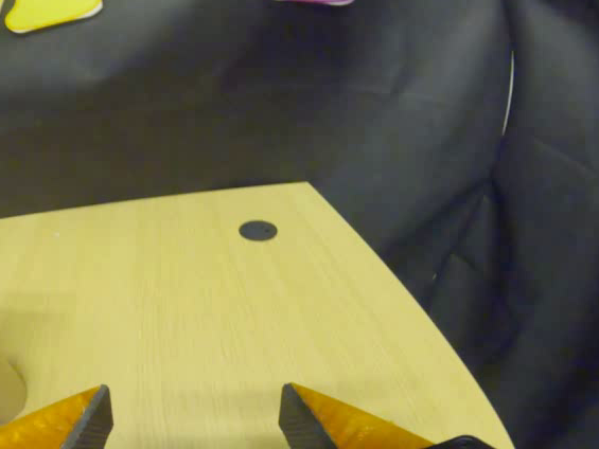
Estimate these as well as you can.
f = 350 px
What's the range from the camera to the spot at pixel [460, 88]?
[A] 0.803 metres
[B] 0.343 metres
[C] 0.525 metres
C
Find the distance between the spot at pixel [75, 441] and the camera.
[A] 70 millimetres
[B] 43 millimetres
A
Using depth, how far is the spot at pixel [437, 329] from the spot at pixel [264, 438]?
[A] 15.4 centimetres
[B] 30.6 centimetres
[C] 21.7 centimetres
C
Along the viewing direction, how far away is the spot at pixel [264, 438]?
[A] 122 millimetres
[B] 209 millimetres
B
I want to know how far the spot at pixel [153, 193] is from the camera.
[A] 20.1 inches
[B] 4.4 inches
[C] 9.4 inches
A
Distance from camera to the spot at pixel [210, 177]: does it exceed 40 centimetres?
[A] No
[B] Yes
B
